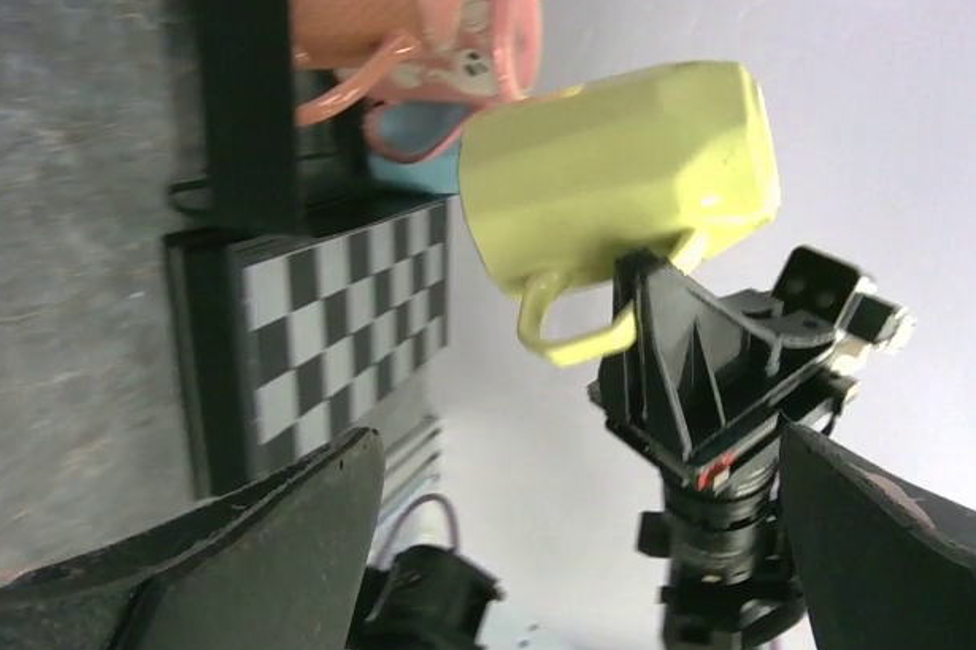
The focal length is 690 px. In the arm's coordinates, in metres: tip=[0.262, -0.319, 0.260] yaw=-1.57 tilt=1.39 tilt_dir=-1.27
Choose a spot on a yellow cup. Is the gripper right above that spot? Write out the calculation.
Yellow cup: at (618, 165)
Spot straight below the gripper: left of the picture
Gap right in the picture ~ 0.126 m
Gap up in the picture ~ 0.019 m
Picture right, in the arm's axes = (cos(yaw), sin(yaw)) = (cos(-1.57), sin(-1.57)) = (0.001, -1.000)
Picture up, in the arm's axes = (-sin(yaw), cos(yaw)) = (1.000, 0.001)
Move = gap right * picture right + gap up * picture up = 0.126 * (0.001, -1.000) + 0.019 * (1.000, 0.001) = (0.019, -0.126) m
New position = tip + move = (0.262, -0.319) + (0.019, -0.126) = (0.281, -0.445) m
Distance to move = sqrt(0.019**2 + (-0.126)**2) = 0.127 m
Lined up (within 0.02 m)? 0.127 >= 0.02, so no
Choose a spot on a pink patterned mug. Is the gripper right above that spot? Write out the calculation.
Pink patterned mug: at (478, 73)
Spot straight below the gripper: left of the picture
Gap right in the picture ~ 0.315 m
Gap up in the picture ~ 0.009 m
Picture right, in the arm's axes = (cos(yaw), sin(yaw)) = (cos(-1.57), sin(-1.57)) = (0.001, -1.000)
Picture up, in the arm's axes = (-sin(yaw), cos(yaw)) = (1.000, 0.001)
Move = gap right * picture right + gap up * picture up = 0.315 * (0.001, -1.000) + 0.009 * (1.000, 0.001) = (0.009, -0.315) m
New position = tip + move = (0.262, -0.319) + (0.009, -0.315) = (0.271, -0.634) m
Distance to move = sqrt(0.009**2 + (-0.315)**2) = 0.315 m
Lined up (within 0.02 m)? 0.315 >= 0.02, so no
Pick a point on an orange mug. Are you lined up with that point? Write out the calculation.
Orange mug: at (370, 18)
Spot straight below the gripper: left of the picture
Gap right in the picture ~ 0.235 m
Gap up in the picture ~ 0.050 m
Picture right, in the arm's axes = (cos(yaw), sin(yaw)) = (cos(-1.57), sin(-1.57)) = (0.001, -1.000)
Picture up, in the arm's axes = (-sin(yaw), cos(yaw)) = (1.000, 0.001)
Move = gap right * picture right + gap up * picture up = 0.235 * (0.001, -1.000) + 0.050 * (1.000, 0.001) = (0.050, -0.235) m
New position = tip + move = (0.262, -0.319) + (0.050, -0.235) = (0.312, -0.554) m
Distance to move = sqrt(0.050**2 + (-0.235)**2) = 0.240 m
Lined up (within 0.02 m)? 0.240 >= 0.02, so no
